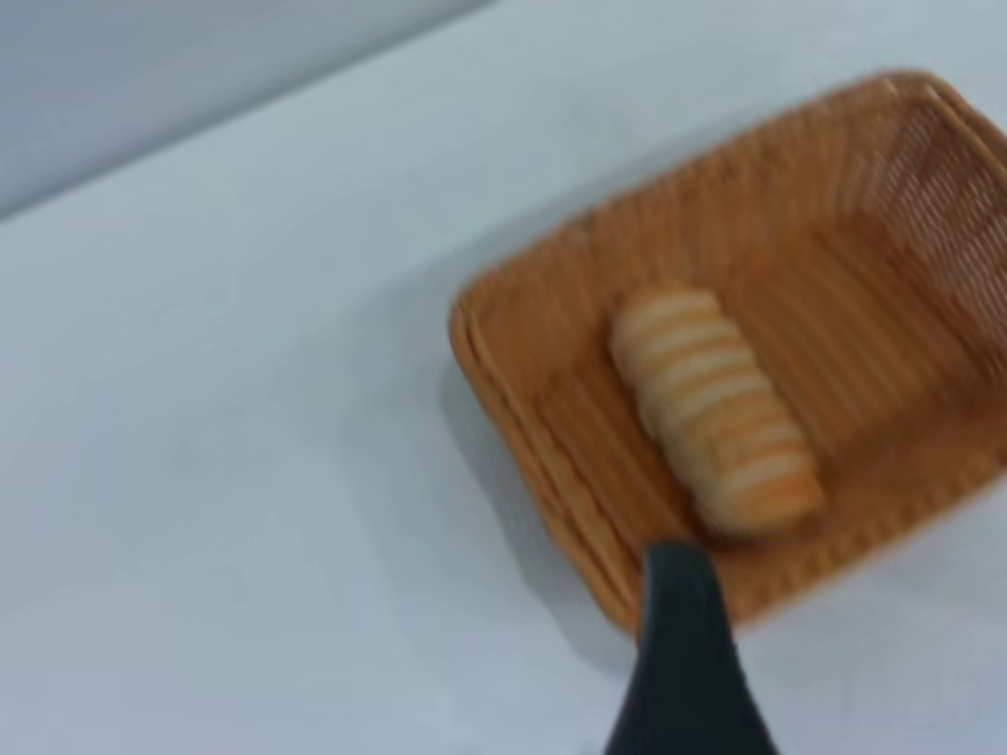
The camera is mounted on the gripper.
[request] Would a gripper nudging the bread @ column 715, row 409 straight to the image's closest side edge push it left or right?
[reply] right
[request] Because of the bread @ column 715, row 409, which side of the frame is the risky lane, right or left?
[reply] right
